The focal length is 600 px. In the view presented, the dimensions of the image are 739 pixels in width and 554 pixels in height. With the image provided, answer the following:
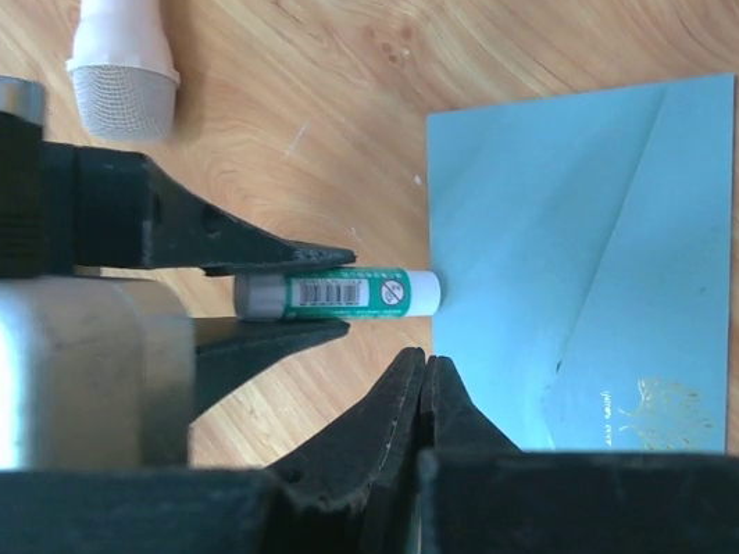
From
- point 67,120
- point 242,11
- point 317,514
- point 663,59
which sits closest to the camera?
point 317,514

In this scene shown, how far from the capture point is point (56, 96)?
417 millimetres

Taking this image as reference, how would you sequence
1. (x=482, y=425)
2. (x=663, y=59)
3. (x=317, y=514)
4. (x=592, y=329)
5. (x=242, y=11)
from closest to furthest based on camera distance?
(x=317, y=514)
(x=482, y=425)
(x=663, y=59)
(x=592, y=329)
(x=242, y=11)

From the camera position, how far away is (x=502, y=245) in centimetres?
21.9

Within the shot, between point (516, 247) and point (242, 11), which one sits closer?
point (516, 247)

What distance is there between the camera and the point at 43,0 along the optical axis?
416mm

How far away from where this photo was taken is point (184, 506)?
3.4 cm

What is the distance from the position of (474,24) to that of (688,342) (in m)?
0.138

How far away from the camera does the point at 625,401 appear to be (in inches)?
7.61

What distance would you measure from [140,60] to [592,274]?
0.234 meters

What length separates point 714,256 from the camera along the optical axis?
0.173 metres

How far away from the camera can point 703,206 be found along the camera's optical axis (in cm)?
17.4

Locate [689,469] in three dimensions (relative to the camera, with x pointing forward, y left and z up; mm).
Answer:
(32, -18, -11)

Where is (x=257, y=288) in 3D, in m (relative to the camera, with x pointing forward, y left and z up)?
(0.197, 0.035, -0.004)

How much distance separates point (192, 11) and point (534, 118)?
0.668 feet

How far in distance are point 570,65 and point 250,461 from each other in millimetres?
250

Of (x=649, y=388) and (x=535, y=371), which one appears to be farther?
(x=535, y=371)

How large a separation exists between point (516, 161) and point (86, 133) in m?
0.294

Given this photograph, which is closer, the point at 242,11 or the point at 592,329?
the point at 592,329

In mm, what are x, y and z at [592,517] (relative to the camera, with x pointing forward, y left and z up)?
(30, -12, -13)

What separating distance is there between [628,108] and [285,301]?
0.129 meters

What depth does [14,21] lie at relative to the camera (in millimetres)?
444

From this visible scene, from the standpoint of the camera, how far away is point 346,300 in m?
0.210
